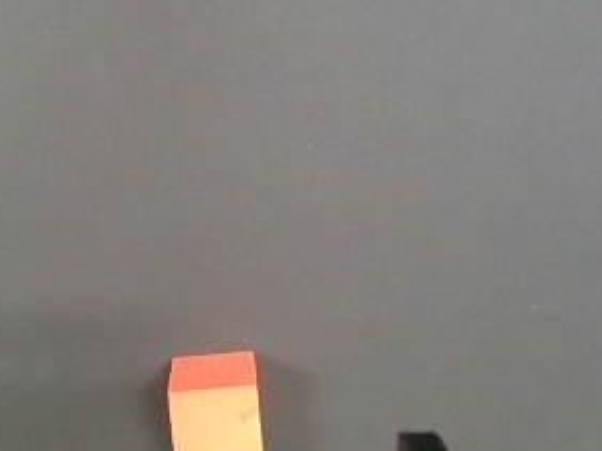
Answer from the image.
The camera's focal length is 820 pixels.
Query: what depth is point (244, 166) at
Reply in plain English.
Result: The distance from the camera to point (244, 166) is 23 inches.
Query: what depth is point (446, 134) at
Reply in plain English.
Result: The distance from the camera to point (446, 134) is 23 inches.
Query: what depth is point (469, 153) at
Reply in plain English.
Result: The distance from the camera to point (469, 153) is 23 inches.
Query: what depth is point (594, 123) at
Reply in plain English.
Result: The distance from the camera to point (594, 123) is 23 inches.
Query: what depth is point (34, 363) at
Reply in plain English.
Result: The distance from the camera to point (34, 363) is 23 inches.
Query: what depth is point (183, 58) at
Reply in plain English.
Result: The distance from the camera to point (183, 58) is 22 inches.
